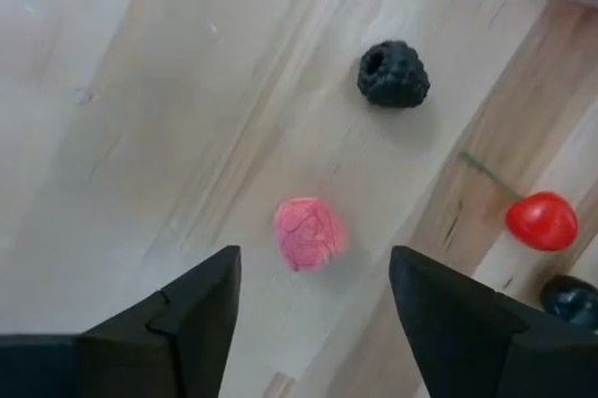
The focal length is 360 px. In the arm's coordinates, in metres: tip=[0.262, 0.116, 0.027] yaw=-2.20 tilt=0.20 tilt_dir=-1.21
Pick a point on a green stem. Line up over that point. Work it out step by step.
Green stem: at (466, 155)
Spot straight below the gripper: (309, 239)
Gap right in the picture ≈ 0.068 m
Gap up in the picture ≈ 0.031 m
Picture right, in the arm's axes = (cos(yaw), sin(yaw)) = (cos(-2.20), sin(-2.20)) = (-0.589, -0.808)
Picture up, in the arm's axes = (-sin(yaw), cos(yaw)) = (0.808, -0.589)
Move = gap right × picture right + gap up × picture up = 0.068 × (-0.589, -0.808) + 0.031 × (0.808, -0.589) = (-0.015, -0.073) m
Target = tip + move = (0.262, 0.116) + (-0.015, -0.073) = (0.247, 0.043) m
Length of the move = √((-0.015)² + (-0.073)²) = 0.075 m
Lined up to begin with (within 0.02 m)? 0.075 ≥ 0.02, so no
